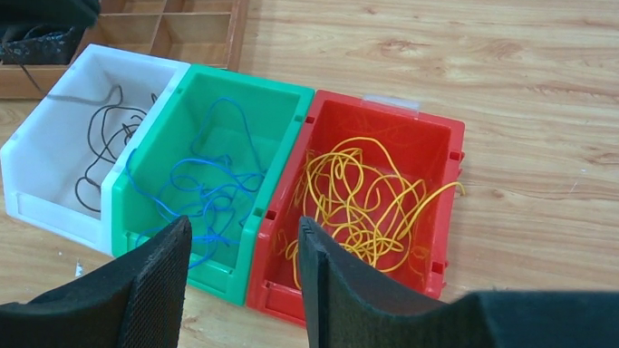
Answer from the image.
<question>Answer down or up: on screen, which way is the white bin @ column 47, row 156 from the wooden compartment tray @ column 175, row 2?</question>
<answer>Down</answer>
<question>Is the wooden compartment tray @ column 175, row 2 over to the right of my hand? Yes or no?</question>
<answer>No</answer>
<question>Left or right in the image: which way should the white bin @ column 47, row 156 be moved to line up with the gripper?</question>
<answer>Right</answer>
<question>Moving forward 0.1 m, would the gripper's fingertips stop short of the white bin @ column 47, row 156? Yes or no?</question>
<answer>Yes</answer>
